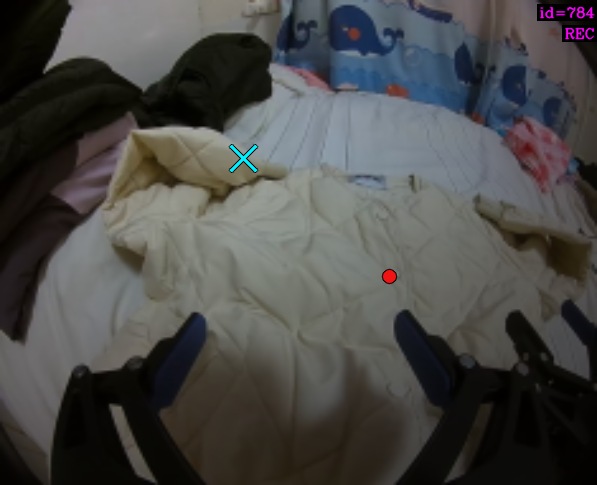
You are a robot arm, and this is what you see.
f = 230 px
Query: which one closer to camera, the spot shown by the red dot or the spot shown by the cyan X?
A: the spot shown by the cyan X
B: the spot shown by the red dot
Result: B
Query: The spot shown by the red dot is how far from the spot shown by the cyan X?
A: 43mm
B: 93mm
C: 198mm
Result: C
